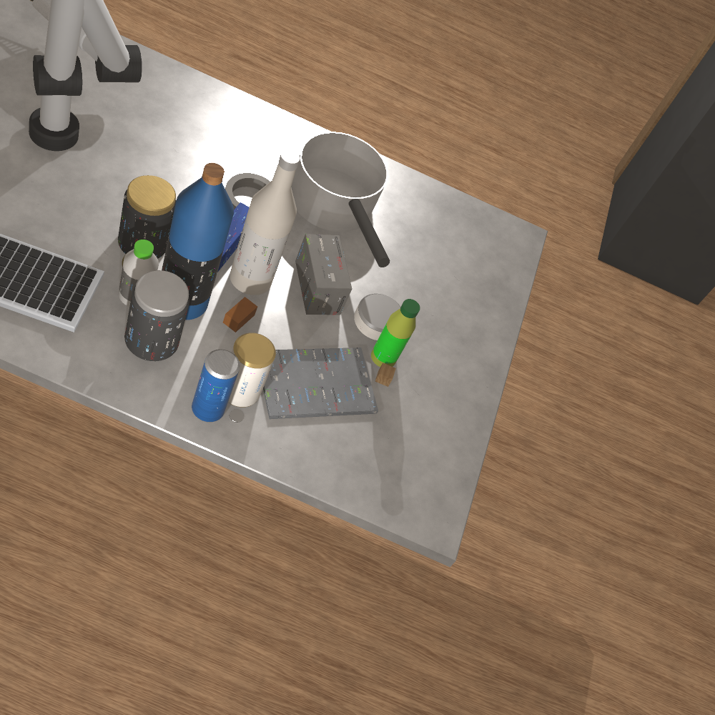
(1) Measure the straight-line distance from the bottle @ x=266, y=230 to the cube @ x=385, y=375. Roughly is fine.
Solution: About 32 cm
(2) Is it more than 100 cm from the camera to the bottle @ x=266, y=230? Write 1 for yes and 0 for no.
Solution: 1
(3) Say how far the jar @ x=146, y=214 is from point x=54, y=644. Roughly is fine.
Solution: About 89 cm
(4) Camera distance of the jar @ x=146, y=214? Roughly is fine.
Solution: About 162 cm
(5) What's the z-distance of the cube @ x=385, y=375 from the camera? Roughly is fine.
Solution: About 170 cm
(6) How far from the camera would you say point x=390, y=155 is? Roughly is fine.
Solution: About 303 cm
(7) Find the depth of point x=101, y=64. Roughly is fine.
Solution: About 180 cm
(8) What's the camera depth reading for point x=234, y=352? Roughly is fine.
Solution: About 152 cm
